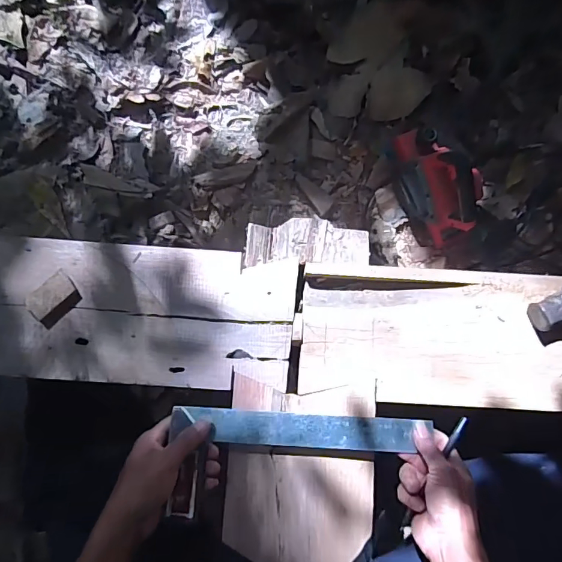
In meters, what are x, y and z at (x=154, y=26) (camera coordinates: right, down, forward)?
(-0.291, -0.585, 0.997)

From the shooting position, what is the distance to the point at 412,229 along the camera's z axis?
0.964 meters

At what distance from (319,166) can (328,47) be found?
0.945 feet

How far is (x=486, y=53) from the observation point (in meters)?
0.984

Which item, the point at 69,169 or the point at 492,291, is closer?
the point at 492,291

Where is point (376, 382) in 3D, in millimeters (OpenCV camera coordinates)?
(118, 126, 538)

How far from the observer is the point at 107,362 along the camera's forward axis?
1.719ft

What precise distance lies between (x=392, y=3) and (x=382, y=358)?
0.904 m

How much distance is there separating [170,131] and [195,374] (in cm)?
65.8

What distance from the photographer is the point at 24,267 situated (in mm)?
536

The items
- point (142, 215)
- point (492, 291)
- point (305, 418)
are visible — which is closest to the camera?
point (305, 418)

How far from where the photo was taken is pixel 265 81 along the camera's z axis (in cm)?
98.5

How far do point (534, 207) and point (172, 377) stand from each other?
874 mm

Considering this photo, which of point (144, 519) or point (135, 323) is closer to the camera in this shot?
point (144, 519)

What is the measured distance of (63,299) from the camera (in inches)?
20.64

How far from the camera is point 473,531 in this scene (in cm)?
41.4

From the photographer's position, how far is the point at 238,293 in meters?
0.545

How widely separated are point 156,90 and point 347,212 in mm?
517

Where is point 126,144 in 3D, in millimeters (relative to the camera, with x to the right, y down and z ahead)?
(-347, -306, 971)

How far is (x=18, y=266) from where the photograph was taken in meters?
0.537

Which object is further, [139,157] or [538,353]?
[139,157]

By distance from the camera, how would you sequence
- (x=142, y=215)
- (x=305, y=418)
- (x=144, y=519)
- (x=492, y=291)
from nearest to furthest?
(x=144, y=519)
(x=305, y=418)
(x=492, y=291)
(x=142, y=215)

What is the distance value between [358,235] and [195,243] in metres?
0.440
